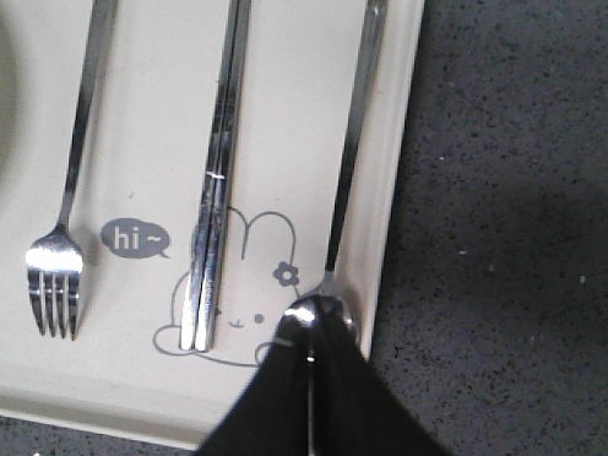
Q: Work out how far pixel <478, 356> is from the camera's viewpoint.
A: Roughly 273 mm.
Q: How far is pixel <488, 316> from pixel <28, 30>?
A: Roughly 249 mm.
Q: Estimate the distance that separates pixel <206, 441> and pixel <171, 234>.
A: Roughly 209 mm.
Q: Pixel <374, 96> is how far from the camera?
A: Roughly 272 mm.
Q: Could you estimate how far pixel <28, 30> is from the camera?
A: Roughly 280 mm.
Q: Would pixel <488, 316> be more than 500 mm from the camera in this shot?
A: No.
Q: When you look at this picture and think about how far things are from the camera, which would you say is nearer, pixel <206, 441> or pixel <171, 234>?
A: Pixel <206, 441>.
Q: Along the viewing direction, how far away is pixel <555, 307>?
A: Roughly 270 mm.
